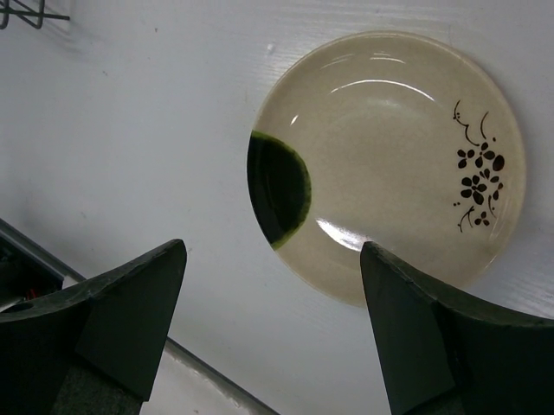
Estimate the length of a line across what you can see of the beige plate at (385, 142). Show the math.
Actual span ≈ 15.0 cm
Edges: (250, 188), (521, 141)
Span in pixels = √((521 − 250)² + (188 − 141)²) = 275 px
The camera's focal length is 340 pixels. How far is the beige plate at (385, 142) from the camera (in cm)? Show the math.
Distance from the camera = focal length × actual span ÷ span in pixels = 340 × 15.0 ÷ 275 = 18.5 cm
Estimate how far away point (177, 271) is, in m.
0.14
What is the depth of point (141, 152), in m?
0.30
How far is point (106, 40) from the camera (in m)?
0.29
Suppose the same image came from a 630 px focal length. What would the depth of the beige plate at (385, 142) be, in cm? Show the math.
Distance from the camera = focal length × actual span ÷ span in pixels = 630 × 15.0 ÷ 275 = 34.4 cm
